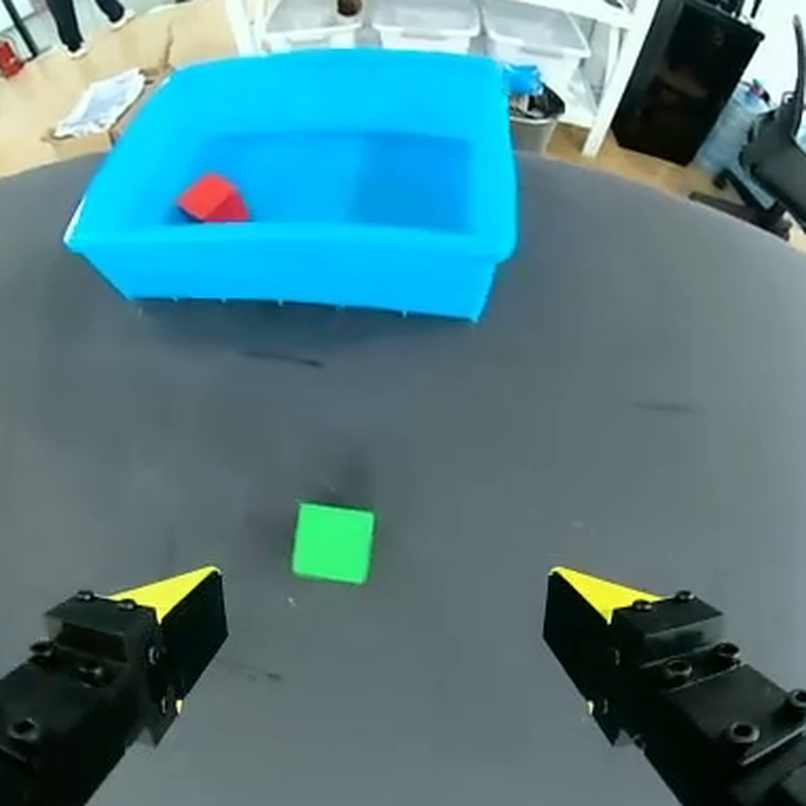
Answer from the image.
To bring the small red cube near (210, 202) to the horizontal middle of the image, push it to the right.
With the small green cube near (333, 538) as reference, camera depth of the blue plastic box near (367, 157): farther.
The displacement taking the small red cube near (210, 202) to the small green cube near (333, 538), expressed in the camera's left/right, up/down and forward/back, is 8 cm right, 17 cm down and 5 cm back.
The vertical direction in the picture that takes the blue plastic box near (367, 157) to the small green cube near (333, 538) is down.
